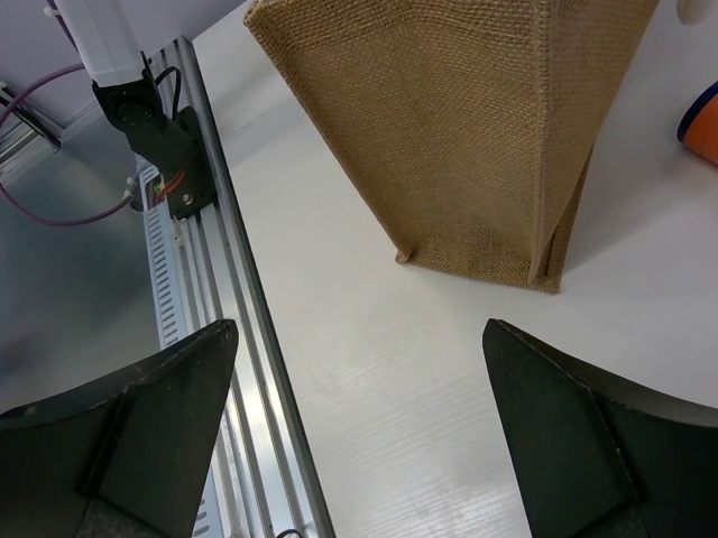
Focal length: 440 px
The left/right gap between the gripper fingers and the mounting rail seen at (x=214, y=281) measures 17.1 centimeters left.
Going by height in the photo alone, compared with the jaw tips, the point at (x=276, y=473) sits lower.
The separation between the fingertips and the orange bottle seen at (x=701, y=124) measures 33.2 centimeters.
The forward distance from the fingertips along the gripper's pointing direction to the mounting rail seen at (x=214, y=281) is 24.3 centimeters.
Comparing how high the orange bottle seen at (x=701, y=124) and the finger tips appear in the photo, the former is higher.
